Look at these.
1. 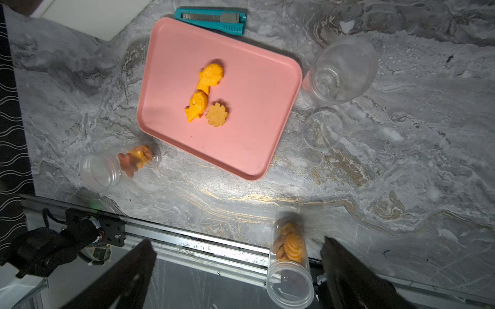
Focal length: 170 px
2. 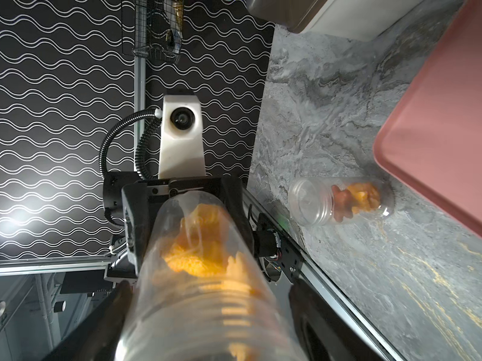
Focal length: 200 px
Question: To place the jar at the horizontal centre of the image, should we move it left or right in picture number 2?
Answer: left

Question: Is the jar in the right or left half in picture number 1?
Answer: left

